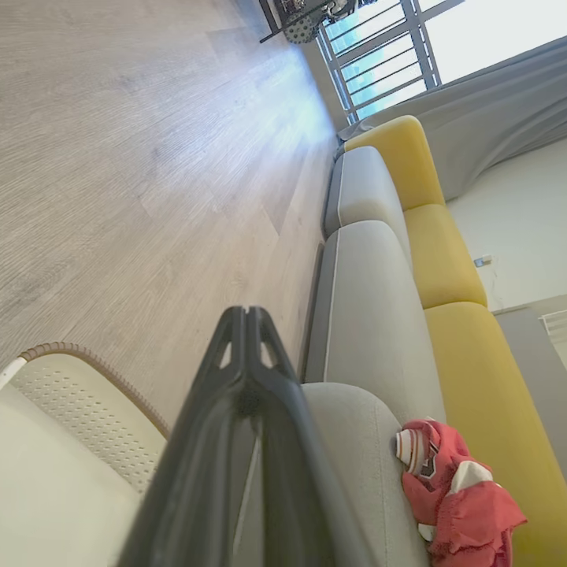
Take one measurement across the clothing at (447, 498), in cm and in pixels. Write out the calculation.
True span ≈ 12.3 cm
Edges: (413, 512), (492, 480)
Apparent span = √((492 - 413)² + (512 - 480)²) = 85 px
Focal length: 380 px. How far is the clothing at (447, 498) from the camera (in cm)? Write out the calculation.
Distance = focal length · true span / apparent span = 380 · 12.3 / 85 = 55.0 cm
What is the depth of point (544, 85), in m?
3.031
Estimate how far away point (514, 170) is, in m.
3.286
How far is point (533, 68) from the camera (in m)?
3.013
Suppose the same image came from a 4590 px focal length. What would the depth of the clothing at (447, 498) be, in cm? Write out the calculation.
Distance = focal length · true span / apparent span = 4590 · 12.3 / 85 = 664.2 cm
